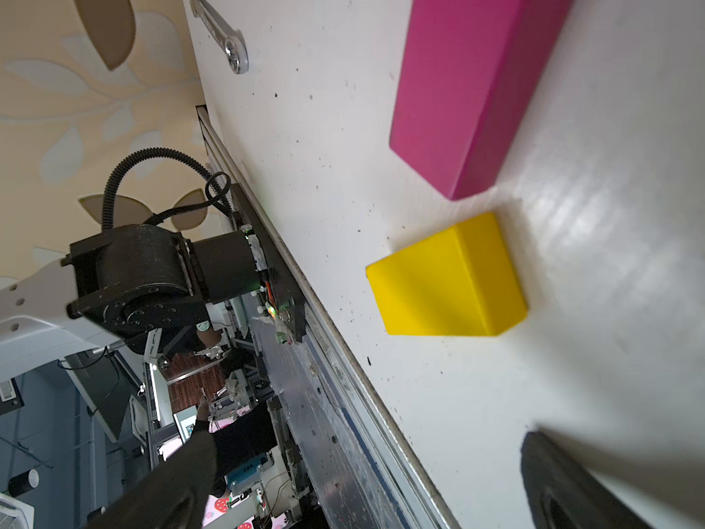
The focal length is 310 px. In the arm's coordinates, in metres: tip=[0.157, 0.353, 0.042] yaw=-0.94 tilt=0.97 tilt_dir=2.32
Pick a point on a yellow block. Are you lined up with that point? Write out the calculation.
Yellow block: pixel (447, 288)
Going straight down, the gripper lands at: (453, 391)
Gap right in the image ≈ -0.001 m
Gap up in the image ≈ 0.046 m
Image right, in the arm's axes = (cos(yaw), sin(yaw)) = (cos(-0.94), sin(-0.94)) = (0.590, -0.808)
Image up, in the arm's axes = (-sin(yaw), cos(yaw)) = (0.808, 0.590)
Move = gap right * image right + gap up * image up = -0.001 * (0.590, -0.808) + 0.046 * (0.808, 0.590) = (0.037, 0.028) m
New position = tip + move = (0.157, 0.353) + (0.037, 0.028) = (0.194, 0.381) m
Distance to move = sqrt(0.037^2 + 0.028^2) = 0.046 m
Lined up (within 0.02 m)? 0.046 >= 0.02, so no
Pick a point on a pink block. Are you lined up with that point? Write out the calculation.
Pink block: pixel (477, 49)
Going straight down, the gripper lands at: (453, 391)
Gap right in the image ≈ -0.003 m
Gap up in the image ≈ 0.095 m
Image right, in the arm's axes = (cos(yaw), sin(yaw)) = (cos(-0.94), sin(-0.94)) = (0.590, -0.808)
Image up, in the arm's axes = (-sin(yaw), cos(yaw)) = (0.808, 0.590)
Move = gap right * image right + gap up * image up = -0.003 * (0.590, -0.808) + 0.095 * (0.808, 0.590) = (0.075, 0.058) m
New position = tip + move = (0.157, 0.353) + (0.075, 0.058) = (0.232, 0.411) m
Distance to move = sqrt(0.075^2 + 0.058^2) = 0.095 m
Lined up (within 0.02 m)? 0.095 >= 0.02, so no
